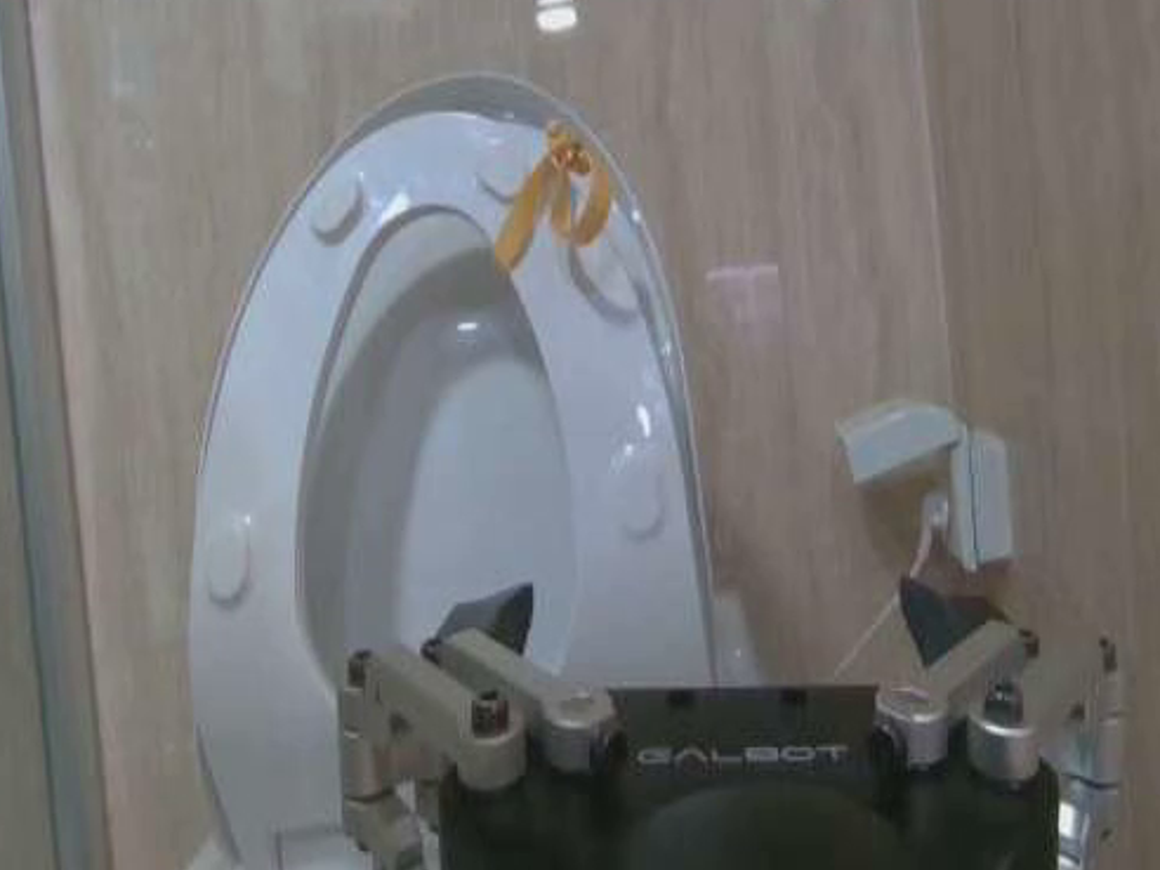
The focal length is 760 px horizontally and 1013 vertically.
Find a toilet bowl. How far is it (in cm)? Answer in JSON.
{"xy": [444, 430], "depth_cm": 63.8}
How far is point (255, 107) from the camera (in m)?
0.919
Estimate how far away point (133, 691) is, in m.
0.888
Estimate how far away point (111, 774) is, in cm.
87.8
